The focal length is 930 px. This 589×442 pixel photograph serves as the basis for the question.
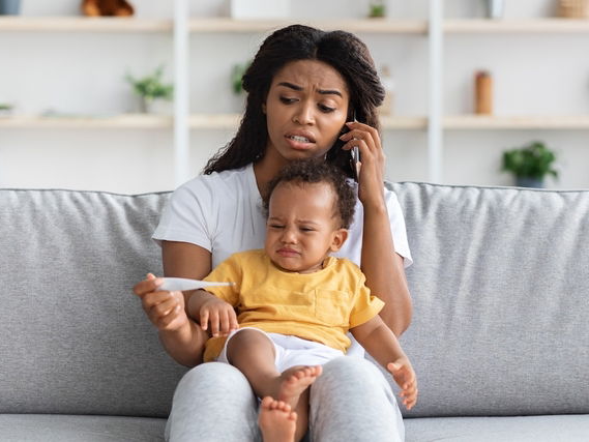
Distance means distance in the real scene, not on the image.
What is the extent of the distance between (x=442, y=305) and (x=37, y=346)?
0.78 m

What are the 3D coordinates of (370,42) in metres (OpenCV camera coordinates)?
(0.39, -0.91, 4.79)

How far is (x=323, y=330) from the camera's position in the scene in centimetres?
157

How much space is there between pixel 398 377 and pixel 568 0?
363cm

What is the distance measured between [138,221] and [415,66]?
3.17 m

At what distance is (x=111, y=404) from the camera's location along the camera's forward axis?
5.82 feet

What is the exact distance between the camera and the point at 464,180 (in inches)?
192

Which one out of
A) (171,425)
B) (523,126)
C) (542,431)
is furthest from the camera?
(523,126)

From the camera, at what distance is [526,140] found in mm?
4831

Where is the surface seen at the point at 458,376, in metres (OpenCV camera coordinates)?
(0.31, 0.30, 1.79)

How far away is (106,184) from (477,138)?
1938 mm

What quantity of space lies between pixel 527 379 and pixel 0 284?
1.03m

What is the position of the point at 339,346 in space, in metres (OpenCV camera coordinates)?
(0.08, 0.21, 1.60)

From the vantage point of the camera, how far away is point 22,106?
4.80 meters

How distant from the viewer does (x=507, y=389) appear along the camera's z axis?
5.89 feet

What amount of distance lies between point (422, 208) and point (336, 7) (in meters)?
3.05

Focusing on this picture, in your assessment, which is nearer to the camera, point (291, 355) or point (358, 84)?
point (291, 355)

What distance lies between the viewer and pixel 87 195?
1.95 meters

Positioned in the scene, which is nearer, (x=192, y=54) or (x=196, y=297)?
(x=196, y=297)

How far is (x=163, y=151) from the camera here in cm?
481

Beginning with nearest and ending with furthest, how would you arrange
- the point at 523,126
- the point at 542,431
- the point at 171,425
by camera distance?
the point at 171,425 → the point at 542,431 → the point at 523,126

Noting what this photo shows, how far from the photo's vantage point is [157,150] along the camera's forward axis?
4811 mm

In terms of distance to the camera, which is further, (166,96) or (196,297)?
(166,96)
